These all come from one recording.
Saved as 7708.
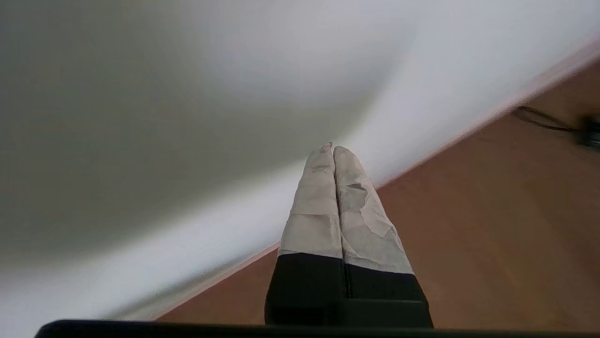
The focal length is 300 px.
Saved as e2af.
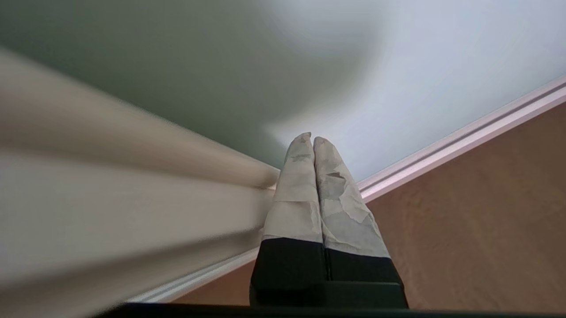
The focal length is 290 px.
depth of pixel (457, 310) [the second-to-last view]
approximately 0.820 meters
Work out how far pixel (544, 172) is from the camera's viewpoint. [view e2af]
approximately 0.719 meters
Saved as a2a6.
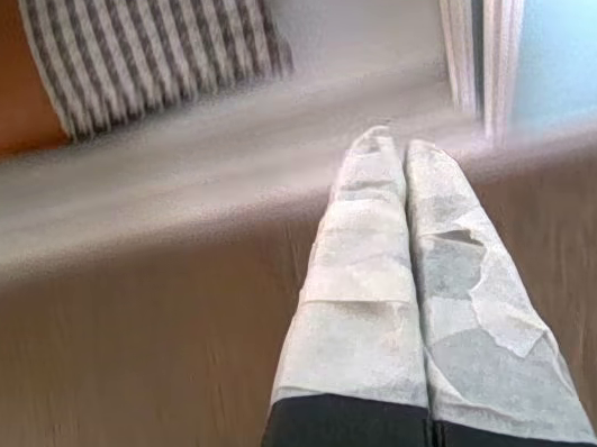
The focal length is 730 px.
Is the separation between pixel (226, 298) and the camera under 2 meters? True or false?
true
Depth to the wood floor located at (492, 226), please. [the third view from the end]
approximately 0.906 meters
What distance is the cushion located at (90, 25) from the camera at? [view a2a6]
approximately 0.686 meters
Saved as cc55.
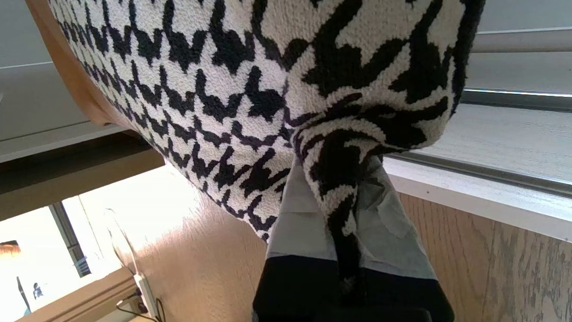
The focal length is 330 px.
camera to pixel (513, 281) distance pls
approximately 0.243 meters
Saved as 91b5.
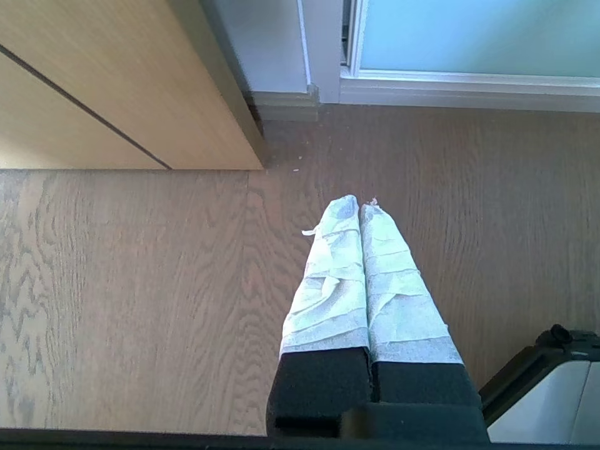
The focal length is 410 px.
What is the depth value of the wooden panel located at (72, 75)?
approximately 0.369 meters
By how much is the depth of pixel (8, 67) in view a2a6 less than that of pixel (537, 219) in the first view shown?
0.211 meters
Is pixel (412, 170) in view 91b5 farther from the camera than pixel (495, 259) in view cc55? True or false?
true
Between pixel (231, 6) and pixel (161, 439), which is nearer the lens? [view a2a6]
pixel (231, 6)
